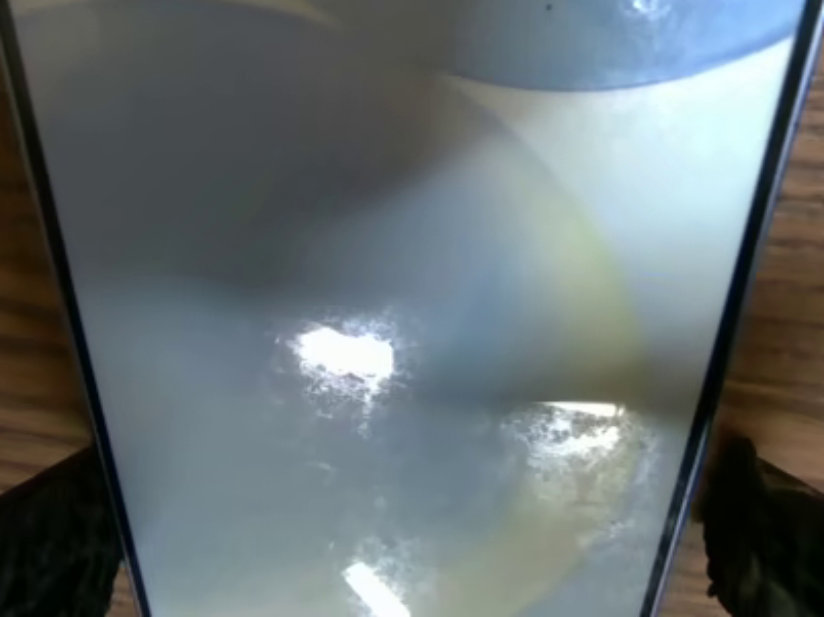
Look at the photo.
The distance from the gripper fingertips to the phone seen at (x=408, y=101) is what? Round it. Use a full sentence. Measured at the fingertips, my distance to the phone seen at (x=408, y=101) is 0.06 meters.
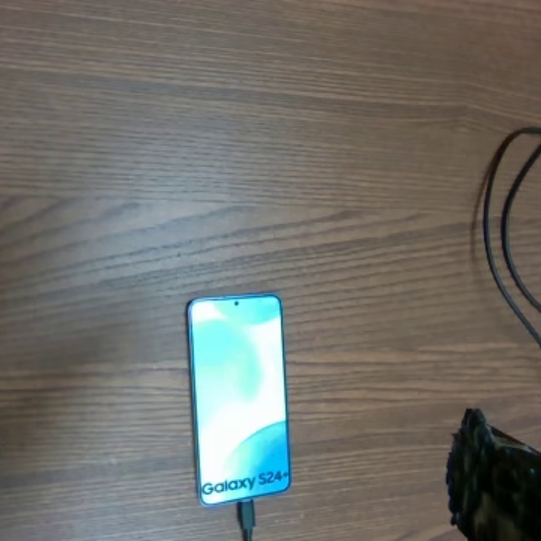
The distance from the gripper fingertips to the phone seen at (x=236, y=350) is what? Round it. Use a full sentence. Measured at the fingertips, my distance to the phone seen at (x=236, y=350) is 0.28 meters.
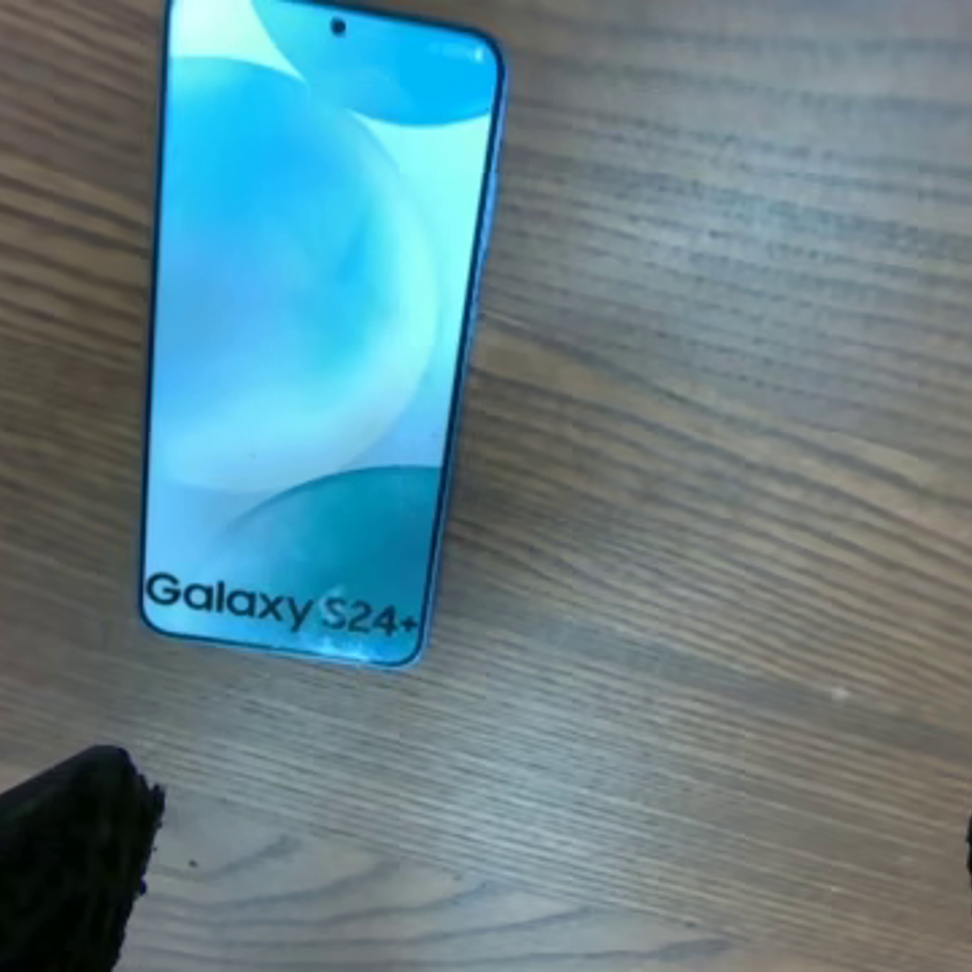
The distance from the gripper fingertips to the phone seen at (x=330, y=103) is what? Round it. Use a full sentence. Measured at the fingertips, my distance to the phone seen at (x=330, y=103) is 0.16 meters.
